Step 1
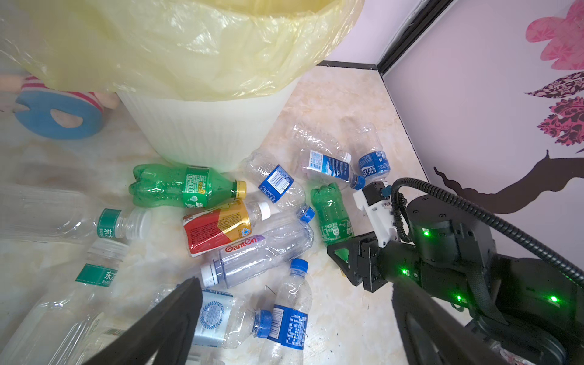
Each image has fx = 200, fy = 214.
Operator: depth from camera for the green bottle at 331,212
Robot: 0.387 m
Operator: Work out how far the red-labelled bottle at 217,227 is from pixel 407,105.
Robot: 0.694 m
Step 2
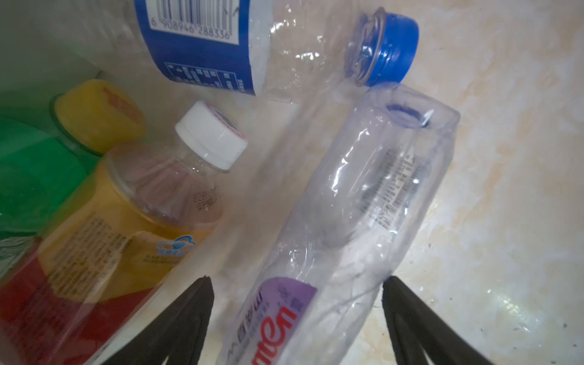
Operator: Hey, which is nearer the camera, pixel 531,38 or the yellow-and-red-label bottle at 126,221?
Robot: the yellow-and-red-label bottle at 126,221
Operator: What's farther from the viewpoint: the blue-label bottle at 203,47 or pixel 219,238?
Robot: pixel 219,238
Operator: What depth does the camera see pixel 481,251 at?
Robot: 0.134 m
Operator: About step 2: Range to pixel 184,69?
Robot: 0.088 m
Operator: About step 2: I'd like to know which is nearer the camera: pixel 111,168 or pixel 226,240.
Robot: pixel 111,168
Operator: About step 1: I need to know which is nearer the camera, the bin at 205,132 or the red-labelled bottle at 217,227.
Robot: the bin
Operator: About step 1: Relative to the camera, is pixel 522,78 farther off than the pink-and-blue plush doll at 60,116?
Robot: yep
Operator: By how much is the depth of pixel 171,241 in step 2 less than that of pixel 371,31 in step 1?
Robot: 0.533 m
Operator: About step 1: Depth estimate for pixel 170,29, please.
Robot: 0.112 m
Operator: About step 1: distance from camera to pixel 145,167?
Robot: 0.296 m
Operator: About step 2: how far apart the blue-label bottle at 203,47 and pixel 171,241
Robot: 0.075 m
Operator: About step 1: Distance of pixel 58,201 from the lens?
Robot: 0.253 m
